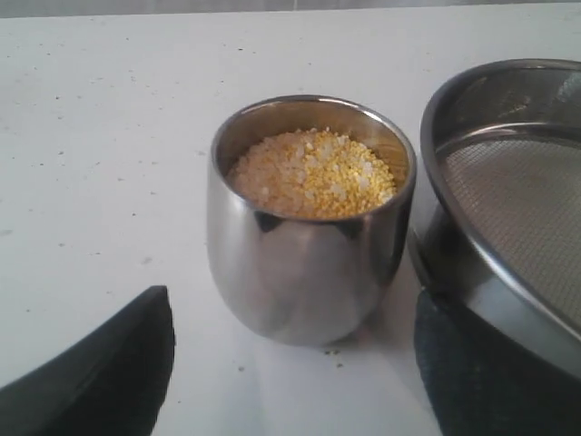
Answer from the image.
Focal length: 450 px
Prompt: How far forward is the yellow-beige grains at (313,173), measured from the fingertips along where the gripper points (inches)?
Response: 2.6 inches

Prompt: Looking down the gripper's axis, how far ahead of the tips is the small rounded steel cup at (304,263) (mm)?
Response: 27 millimetres

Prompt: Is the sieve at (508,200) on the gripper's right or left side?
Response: Right

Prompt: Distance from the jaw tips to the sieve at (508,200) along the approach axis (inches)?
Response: 4.4 inches

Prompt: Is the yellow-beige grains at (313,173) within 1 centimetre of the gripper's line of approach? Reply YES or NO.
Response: NO

